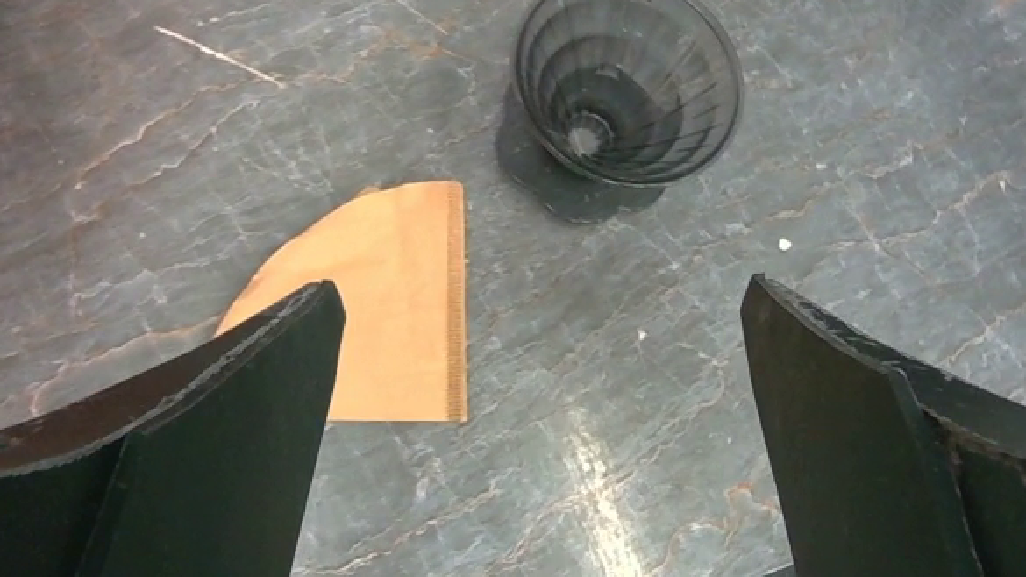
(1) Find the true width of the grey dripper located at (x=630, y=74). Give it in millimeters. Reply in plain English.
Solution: Measured across, the grey dripper located at (x=630, y=74) comes to 123 millimeters.
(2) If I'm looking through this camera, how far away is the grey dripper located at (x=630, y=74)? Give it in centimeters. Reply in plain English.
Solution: The grey dripper located at (x=630, y=74) has a depth from the camera of 38.0 centimeters.
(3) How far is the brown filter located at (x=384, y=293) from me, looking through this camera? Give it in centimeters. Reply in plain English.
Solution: The depth of the brown filter located at (x=384, y=293) is 35.3 centimeters.
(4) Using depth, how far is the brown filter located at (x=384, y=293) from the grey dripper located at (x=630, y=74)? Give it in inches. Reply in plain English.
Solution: A straight line from the brown filter located at (x=384, y=293) to the grey dripper located at (x=630, y=74) would be 6.3 inches long.
